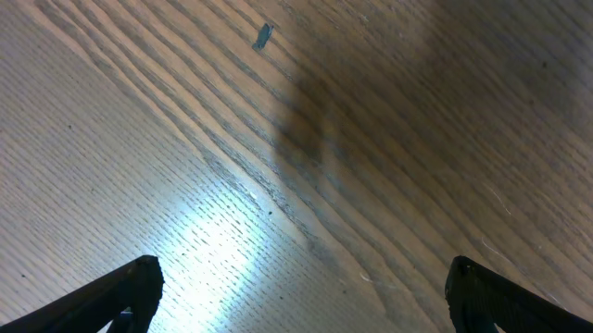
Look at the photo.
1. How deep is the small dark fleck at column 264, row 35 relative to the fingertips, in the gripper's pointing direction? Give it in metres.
0.108 metres
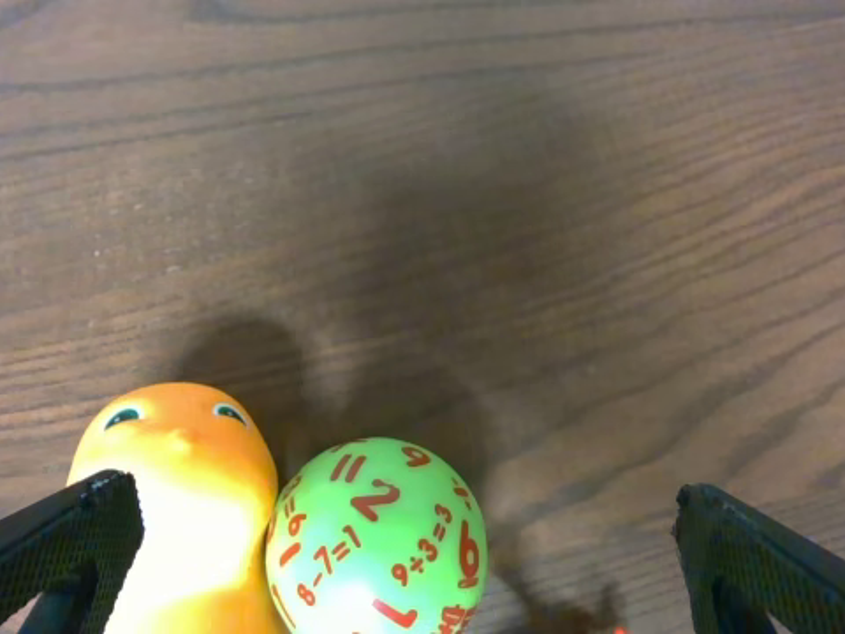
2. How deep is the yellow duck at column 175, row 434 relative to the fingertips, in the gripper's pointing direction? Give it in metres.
0.056 metres
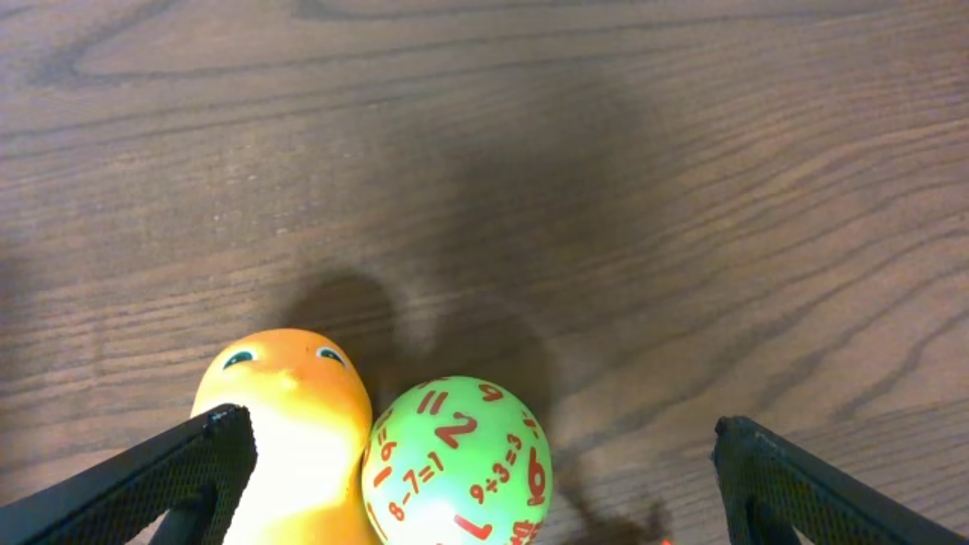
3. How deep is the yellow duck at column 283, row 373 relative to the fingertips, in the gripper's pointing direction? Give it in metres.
0.056 metres
